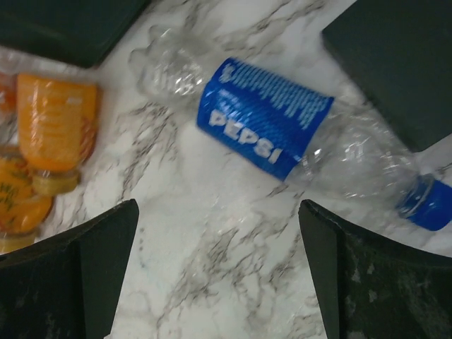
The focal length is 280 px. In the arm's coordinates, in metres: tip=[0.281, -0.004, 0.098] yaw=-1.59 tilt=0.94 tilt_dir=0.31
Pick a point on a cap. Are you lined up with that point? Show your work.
Cap: at (47, 186)
Going straight down, the gripper lands at: (263, 194)
Offset right in the picture ≈ -0.208 m
Offset up in the picture ≈ 0.007 m
Picture right, in the arm's axes = (cos(yaw), sin(yaw)) = (cos(-1.59), sin(-1.59)) = (-0.019, -1.000)
Picture up, in the arm's axes = (-sin(yaw), cos(yaw)) = (1.000, -0.019)
Move = offset right · picture right + offset up · picture up = -0.208 · (-0.019, -1.000) + 0.007 · (1.000, -0.019) = (0.011, 0.208) m
New position = tip + move = (0.281, -0.004) + (0.011, 0.208) = (0.292, 0.204) m
Length of the move = √(0.011² + 0.208²) = 0.208 m
Lined up (within 0.02 m)? 0.208 ≥ 0.02, so no
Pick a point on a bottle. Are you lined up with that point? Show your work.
Bottle: at (301, 135)
Going straight down, the gripper lands at: (263, 194)
Offset right in the picture ≈ 0.038 m
Offset up in the picture ≈ 0.041 m
Picture right, in the arm's axes = (cos(yaw), sin(yaw)) = (cos(-1.59), sin(-1.59)) = (-0.019, -1.000)
Picture up, in the arm's axes = (-sin(yaw), cos(yaw)) = (1.000, -0.019)
Move = offset right · picture right + offset up · picture up = 0.038 · (-0.019, -1.000) + 0.041 · (1.000, -0.019) = (0.040, -0.039) m
New position = tip + move = (0.281, -0.004) + (0.040, -0.039) = (0.321, -0.043) m
Length of the move = √(0.040² + (-0.039)²) = 0.056 m
Lined up (within 0.02 m)? 0.056 ≥ 0.02, so no
